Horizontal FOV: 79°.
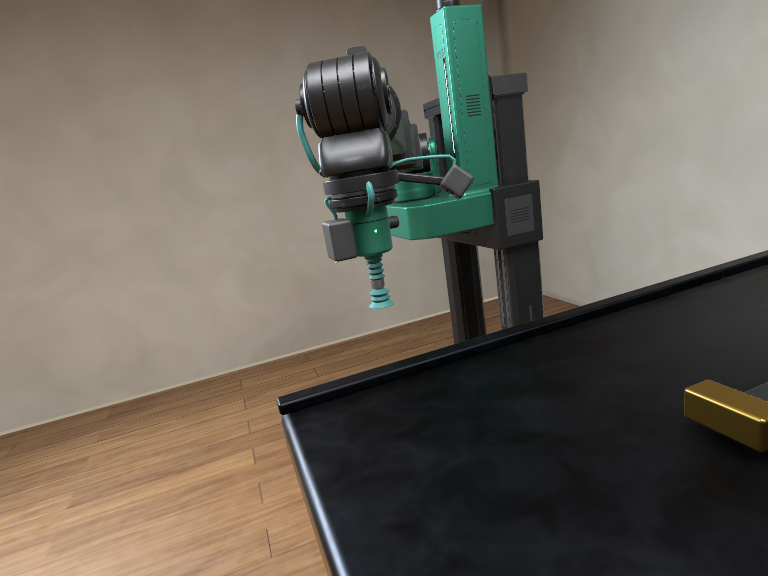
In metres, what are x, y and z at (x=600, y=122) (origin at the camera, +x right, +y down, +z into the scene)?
(1.267, -0.968, 2.745)

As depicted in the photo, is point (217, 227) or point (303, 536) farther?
point (217, 227)

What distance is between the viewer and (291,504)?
174.3 centimetres

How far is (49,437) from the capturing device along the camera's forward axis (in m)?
2.578

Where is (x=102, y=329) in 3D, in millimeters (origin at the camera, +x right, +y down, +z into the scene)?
(-1693, 250, 2821)

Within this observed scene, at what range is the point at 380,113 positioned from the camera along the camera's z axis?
396mm

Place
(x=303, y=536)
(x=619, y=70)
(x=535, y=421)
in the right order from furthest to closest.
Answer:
(x=619, y=70)
(x=303, y=536)
(x=535, y=421)

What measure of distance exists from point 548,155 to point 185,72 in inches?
92.75

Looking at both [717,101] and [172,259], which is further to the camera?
[172,259]

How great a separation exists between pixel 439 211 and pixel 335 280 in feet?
6.915

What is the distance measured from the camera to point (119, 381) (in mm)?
2909

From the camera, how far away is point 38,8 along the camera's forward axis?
2.434 m

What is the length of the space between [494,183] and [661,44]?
1.727 meters

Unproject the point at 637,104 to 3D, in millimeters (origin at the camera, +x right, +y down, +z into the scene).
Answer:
(1347, -975, 2493)

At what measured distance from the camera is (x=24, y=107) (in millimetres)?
2491

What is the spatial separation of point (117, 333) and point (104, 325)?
85 millimetres

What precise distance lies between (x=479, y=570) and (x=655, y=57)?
8.943 ft

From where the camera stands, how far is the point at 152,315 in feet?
9.524

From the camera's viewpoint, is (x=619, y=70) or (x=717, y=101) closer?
(x=717, y=101)

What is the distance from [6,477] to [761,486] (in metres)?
2.907

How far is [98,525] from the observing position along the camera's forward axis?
70.77 inches

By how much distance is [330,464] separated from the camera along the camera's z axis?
0.518m

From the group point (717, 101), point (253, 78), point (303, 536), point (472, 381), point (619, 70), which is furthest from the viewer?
point (253, 78)
